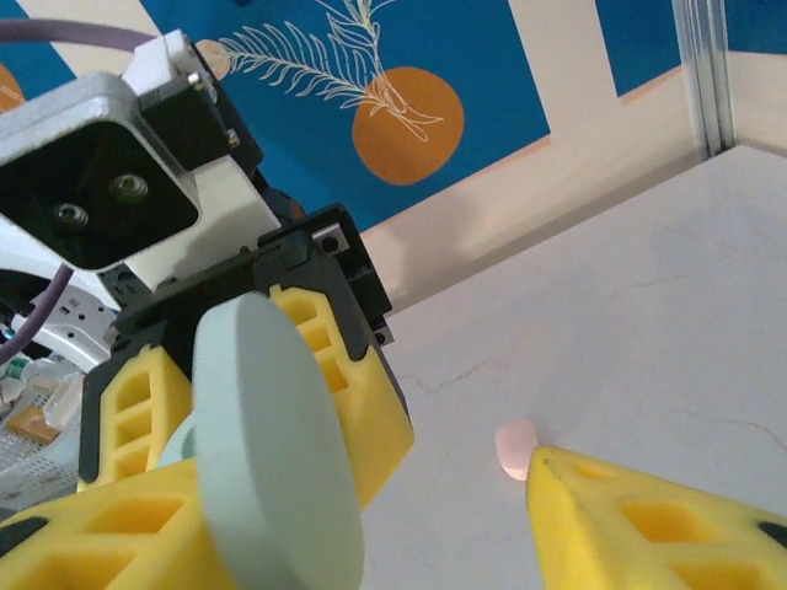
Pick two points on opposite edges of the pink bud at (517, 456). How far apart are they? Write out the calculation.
Real size: about 5.8 cm
Opposite edges: (517, 418), (517, 479)
Size in pixels = 479 - 418 = 61 px
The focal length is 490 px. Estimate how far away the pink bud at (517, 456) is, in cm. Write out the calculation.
Depth = focal length * real size / size in pixels = 490 * 5.8 / 61 = 46.6 cm
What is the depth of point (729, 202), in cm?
61.7
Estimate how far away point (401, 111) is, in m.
0.681
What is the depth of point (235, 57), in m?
0.622
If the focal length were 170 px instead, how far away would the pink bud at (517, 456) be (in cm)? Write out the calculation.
Depth = focal length * real size / size in pixels = 170 * 5.8 / 61 = 16.2 cm
